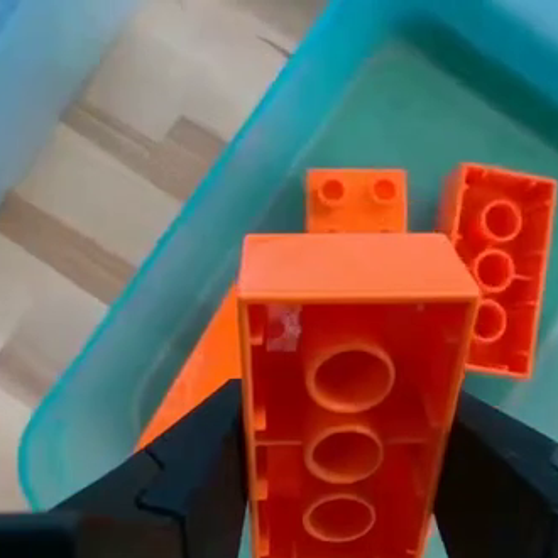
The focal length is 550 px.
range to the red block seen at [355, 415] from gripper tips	24mm
